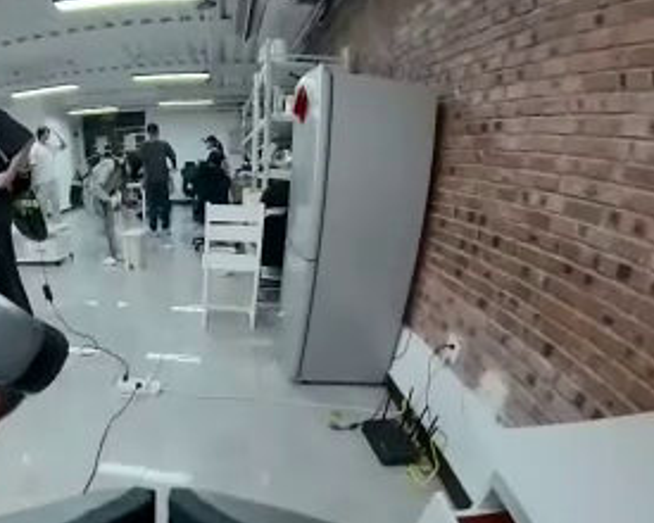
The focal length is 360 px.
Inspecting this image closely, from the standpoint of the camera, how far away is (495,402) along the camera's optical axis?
1323 mm

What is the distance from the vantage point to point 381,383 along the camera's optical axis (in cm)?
205.7

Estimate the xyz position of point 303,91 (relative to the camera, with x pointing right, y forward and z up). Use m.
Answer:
(-0.072, 1.740, 0.813)

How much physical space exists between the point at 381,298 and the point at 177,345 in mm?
1193

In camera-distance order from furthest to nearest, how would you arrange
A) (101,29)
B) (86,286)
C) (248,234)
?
(101,29), (86,286), (248,234)

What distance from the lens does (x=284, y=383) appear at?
73.59 inches

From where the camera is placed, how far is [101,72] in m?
4.105

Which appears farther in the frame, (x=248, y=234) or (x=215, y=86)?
(x=215, y=86)

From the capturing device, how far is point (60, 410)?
47.34 inches

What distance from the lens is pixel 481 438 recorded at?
1.314 m

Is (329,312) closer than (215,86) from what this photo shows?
Yes

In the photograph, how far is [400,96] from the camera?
165.2 cm

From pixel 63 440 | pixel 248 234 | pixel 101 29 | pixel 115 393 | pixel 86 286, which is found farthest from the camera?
pixel 101 29

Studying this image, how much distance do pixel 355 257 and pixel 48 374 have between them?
171.3 cm

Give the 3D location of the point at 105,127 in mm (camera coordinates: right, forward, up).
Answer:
(-2762, 4105, 1931)

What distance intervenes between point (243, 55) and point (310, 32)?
1.225 meters

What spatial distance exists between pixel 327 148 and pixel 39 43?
4634mm

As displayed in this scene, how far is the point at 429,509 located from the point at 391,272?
1358mm

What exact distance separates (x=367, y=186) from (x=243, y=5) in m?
2.728

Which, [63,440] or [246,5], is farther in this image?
[246,5]

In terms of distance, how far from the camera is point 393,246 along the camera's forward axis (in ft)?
6.007

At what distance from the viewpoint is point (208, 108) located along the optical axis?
452.6cm

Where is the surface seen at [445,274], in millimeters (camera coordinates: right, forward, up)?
(537, 1744, -52)
